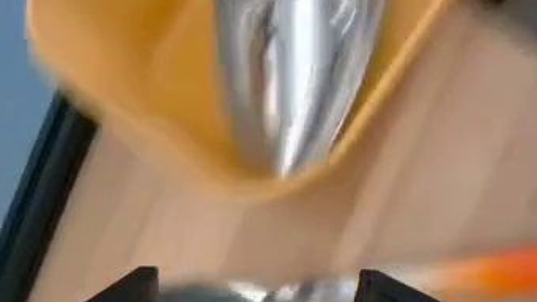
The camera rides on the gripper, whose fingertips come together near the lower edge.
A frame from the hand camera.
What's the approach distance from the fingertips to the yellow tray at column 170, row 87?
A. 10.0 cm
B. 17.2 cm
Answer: B. 17.2 cm
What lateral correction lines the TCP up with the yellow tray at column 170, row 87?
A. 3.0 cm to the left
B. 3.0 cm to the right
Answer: A. 3.0 cm to the left
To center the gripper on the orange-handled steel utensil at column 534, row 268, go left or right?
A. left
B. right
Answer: B. right
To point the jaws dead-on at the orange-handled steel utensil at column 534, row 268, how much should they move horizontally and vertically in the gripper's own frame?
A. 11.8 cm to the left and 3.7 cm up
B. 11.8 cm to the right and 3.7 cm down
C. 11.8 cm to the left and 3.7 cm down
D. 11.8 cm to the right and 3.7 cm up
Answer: B. 11.8 cm to the right and 3.7 cm down
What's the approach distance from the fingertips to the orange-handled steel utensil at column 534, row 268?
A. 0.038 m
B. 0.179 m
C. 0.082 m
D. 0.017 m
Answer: C. 0.082 m
